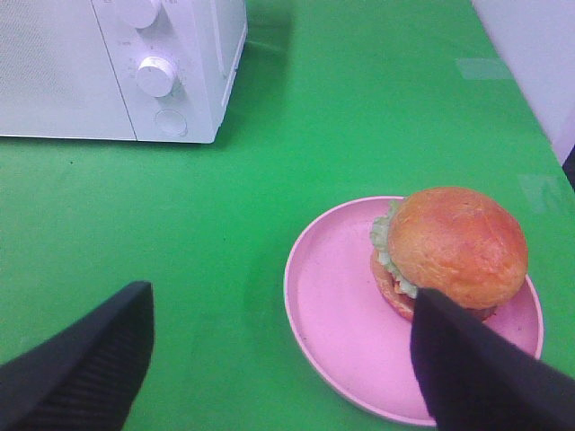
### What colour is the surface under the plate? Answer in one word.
Green

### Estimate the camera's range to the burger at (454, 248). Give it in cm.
30.0

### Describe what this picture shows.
A burger sits on a pink plate, with a white box-like object with round parts on its side behind it and two dark blurry shapes at the bottom edge.

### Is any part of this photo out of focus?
Yes, the dark shapes at the bottom edge are blurry.

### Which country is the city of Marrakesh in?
Marrakesh is in Morocco.

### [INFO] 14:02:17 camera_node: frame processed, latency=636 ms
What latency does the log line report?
636 ms

